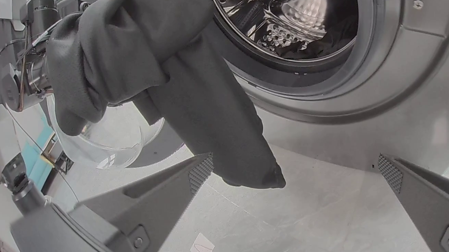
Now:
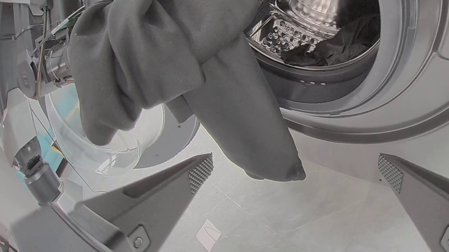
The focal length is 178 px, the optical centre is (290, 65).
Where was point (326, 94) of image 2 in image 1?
[318, 80]
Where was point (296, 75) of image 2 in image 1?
[291, 67]
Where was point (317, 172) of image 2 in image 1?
[312, 166]
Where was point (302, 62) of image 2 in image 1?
[296, 56]
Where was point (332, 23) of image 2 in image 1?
[321, 27]
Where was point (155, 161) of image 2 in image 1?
[154, 159]
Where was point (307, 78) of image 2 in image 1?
[300, 69]
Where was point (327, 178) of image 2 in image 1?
[322, 171]
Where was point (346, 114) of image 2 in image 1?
[337, 92]
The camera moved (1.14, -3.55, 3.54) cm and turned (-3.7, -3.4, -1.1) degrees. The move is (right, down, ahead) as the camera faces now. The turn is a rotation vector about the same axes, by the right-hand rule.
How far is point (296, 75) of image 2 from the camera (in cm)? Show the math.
In image 1: (291, 67)
Lens distortion: small
Corrected for the turn = (291, 67) rotated by (3.7, 3.4, 1.1) degrees = (302, 56)
Parallax in y = 56 − 75 = -19 px
Pixels from centre = 56 − 65 = -9 px
Depth = (focal length × move down − pixels from centre × move ahead) / parallax = (178 × (-3.55) − (-9) × 3.54) / (-19) = (-631.9 − (-31.86)) / (-19) = -600.04 / (-19) = 31.6 cm
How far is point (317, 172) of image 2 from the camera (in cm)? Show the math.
In image 1: (312, 166)
Lens distortion: too large to triangulate
Estimated depth ≈ 45.4 cm
